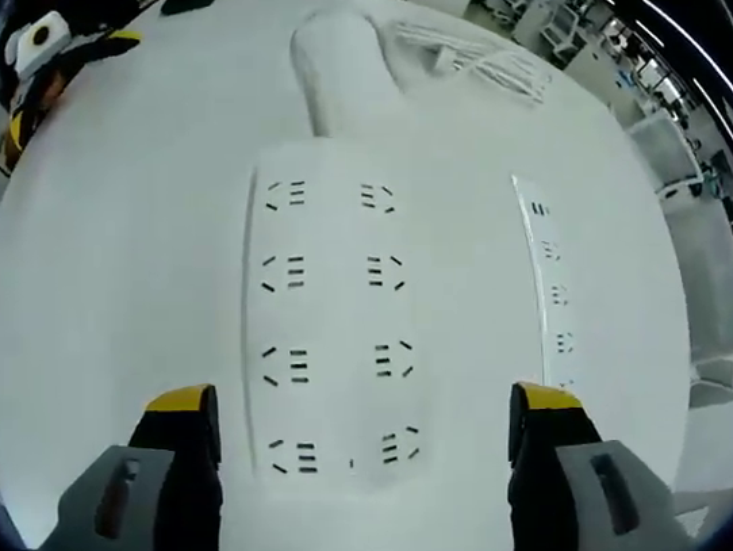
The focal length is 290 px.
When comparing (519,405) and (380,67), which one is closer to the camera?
(519,405)

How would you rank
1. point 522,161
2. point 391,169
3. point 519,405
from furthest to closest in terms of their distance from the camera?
point 522,161, point 391,169, point 519,405

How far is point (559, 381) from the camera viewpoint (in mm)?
187

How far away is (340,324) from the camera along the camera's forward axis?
5.28 inches

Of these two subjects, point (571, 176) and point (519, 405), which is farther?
point (571, 176)

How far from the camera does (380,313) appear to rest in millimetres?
146

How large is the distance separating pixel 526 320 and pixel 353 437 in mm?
154

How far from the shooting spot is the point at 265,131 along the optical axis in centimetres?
18.8

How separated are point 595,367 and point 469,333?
0.544ft

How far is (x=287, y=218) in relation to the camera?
0.14 metres

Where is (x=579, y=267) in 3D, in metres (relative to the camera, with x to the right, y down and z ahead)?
(0.213, -0.006, 0.229)

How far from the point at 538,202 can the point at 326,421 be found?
260 mm

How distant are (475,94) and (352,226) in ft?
0.84

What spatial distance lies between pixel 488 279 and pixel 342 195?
0.12m

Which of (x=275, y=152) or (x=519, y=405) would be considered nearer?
(x=519, y=405)

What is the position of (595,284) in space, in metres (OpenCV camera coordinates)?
(0.242, 0.012, 0.231)

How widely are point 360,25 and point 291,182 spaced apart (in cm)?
30.5

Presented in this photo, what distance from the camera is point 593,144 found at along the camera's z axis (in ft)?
1.11

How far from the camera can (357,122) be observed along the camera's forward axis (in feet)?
0.69

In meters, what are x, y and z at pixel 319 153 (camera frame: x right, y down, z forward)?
(-0.028, -0.073, 0.159)

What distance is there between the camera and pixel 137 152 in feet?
0.52

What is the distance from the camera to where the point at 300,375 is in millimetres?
121

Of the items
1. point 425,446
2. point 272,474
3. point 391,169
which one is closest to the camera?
point 272,474
